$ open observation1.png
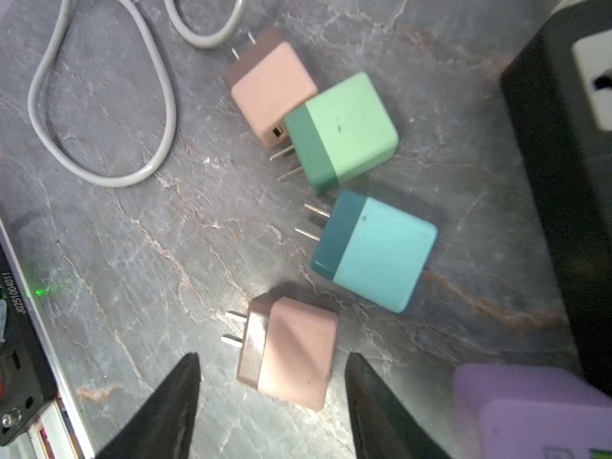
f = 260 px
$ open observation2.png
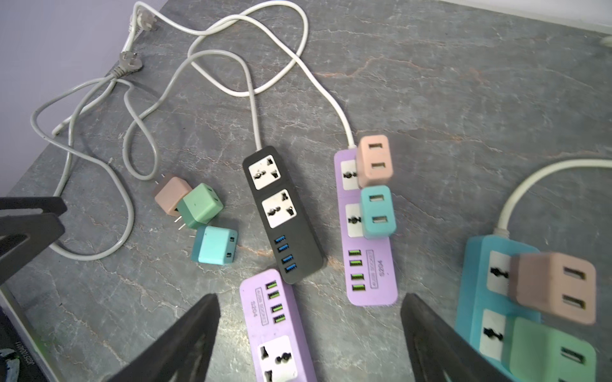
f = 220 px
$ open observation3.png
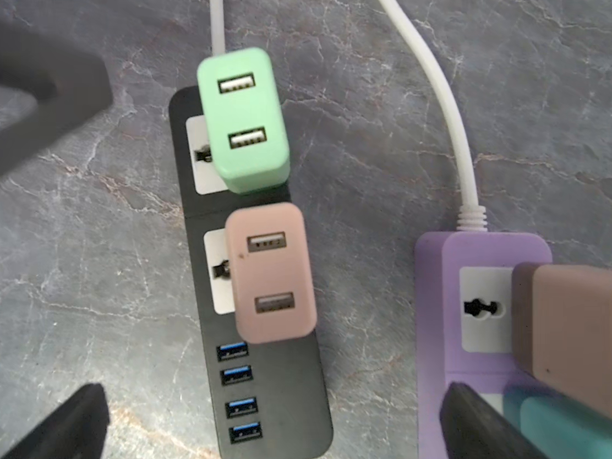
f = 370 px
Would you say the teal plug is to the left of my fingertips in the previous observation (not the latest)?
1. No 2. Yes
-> 2
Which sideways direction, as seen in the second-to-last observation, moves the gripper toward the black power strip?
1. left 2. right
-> 1
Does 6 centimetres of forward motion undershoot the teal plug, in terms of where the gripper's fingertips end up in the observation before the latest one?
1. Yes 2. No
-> 1
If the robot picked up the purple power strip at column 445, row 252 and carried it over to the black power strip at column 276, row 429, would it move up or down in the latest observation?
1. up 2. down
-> 2
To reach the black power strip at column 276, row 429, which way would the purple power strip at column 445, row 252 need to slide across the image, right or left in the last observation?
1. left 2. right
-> 1
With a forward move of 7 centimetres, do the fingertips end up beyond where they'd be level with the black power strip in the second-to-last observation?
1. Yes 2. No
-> 2
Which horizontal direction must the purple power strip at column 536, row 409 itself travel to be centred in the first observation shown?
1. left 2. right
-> 1
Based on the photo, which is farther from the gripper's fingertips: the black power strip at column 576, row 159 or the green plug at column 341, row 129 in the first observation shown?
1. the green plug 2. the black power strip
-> 2
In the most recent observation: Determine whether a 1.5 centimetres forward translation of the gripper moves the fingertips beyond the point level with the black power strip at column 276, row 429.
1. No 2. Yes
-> 1
